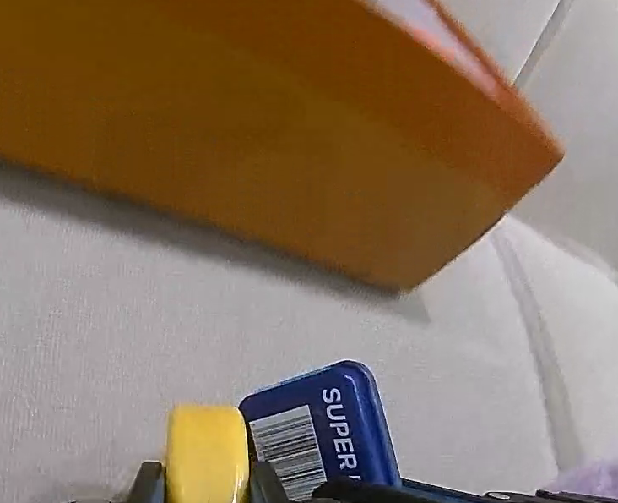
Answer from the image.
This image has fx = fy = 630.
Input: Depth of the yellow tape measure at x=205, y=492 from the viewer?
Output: Roughly 123 mm from the viewpoint.
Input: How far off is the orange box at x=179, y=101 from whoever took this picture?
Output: Approximately 212 mm.
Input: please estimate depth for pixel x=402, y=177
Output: Somewhere near 269 mm.
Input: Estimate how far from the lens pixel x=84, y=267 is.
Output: 221 mm or so.
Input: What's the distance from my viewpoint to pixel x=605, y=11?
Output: Approximately 562 mm.
